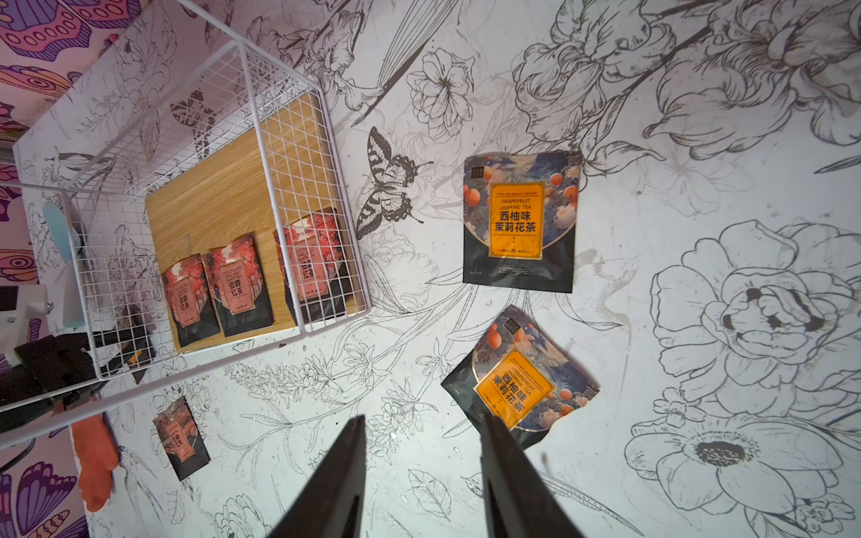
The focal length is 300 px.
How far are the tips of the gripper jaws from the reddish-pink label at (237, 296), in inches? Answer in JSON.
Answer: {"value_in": 11.9}
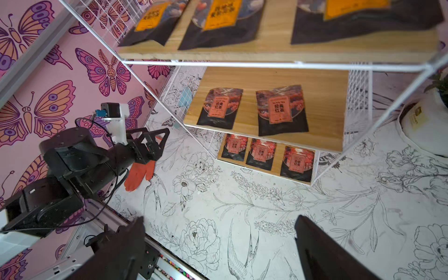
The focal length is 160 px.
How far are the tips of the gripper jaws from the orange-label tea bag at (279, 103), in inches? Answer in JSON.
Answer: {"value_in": 9.6}
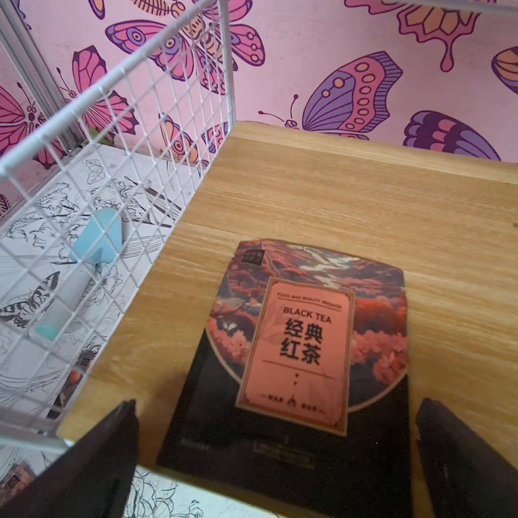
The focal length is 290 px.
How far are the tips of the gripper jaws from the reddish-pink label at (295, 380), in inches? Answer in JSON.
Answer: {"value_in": 0.5}
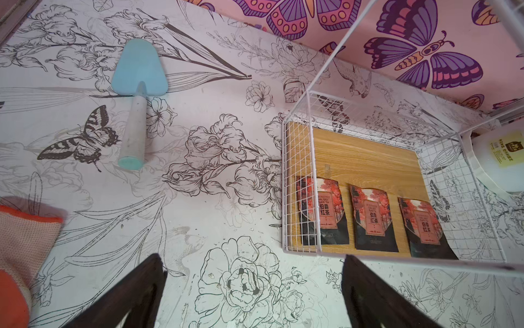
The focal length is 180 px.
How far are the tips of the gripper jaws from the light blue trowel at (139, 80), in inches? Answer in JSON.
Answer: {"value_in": 11.4}
